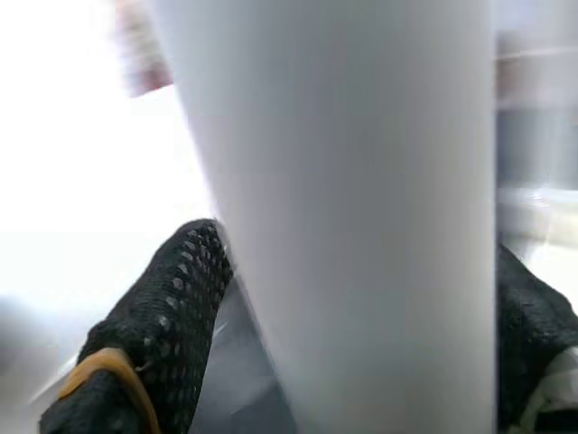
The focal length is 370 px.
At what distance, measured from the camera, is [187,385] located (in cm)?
6.1

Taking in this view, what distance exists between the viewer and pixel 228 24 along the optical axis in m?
0.080

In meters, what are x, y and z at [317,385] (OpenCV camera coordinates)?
(0.005, 0.031, 0.063)

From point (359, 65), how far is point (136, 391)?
2.39 inches

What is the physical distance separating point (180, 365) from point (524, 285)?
5.8cm

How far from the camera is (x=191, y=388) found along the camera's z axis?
6.2cm

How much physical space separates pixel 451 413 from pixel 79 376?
0.189 ft

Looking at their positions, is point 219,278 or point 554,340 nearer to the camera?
point 554,340

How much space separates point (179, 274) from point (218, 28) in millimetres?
48

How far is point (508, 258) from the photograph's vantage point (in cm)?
6.4

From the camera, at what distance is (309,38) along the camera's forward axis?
0.060m

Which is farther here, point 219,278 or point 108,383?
point 219,278

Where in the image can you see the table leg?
(361,218)

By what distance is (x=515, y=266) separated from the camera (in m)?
0.063

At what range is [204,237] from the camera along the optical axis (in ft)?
0.246

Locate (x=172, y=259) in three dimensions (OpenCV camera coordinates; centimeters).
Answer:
(-2.2, 0.9, 6.8)

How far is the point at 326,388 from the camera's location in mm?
63
